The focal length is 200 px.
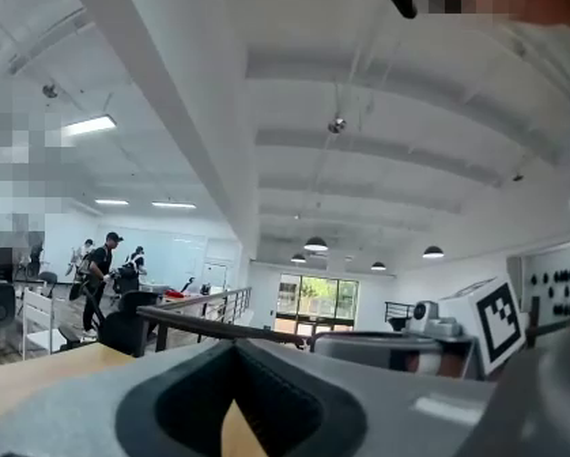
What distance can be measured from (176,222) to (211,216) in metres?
1.027

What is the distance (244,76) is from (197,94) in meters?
1.389

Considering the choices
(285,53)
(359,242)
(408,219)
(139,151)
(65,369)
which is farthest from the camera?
(359,242)

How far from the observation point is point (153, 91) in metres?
0.867

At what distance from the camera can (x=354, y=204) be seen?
5.509 meters

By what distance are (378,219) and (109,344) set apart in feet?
21.489

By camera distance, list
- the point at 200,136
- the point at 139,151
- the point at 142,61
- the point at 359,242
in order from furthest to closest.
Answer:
the point at 359,242 > the point at 139,151 > the point at 200,136 > the point at 142,61

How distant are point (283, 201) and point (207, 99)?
442.6 centimetres

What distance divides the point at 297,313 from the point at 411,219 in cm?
433.6

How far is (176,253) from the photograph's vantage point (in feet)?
16.398

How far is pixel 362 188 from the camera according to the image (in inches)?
196.89

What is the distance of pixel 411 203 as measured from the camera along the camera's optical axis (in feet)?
16.485

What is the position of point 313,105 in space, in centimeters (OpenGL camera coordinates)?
(47.8, 179.0, -285.9)

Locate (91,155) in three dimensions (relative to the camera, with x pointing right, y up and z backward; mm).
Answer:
(-4256, 1802, -3260)

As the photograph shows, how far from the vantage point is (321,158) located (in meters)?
3.987

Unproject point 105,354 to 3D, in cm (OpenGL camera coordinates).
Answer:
(-86.1, -63.9, -66.1)

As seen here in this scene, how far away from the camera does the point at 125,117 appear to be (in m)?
2.555

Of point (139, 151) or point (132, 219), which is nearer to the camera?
point (139, 151)

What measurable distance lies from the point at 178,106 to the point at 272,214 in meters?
4.999

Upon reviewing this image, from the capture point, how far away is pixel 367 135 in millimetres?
3433

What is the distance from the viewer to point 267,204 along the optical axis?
5.940 meters

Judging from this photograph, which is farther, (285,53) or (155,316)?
(285,53)

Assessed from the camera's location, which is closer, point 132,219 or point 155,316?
point 155,316
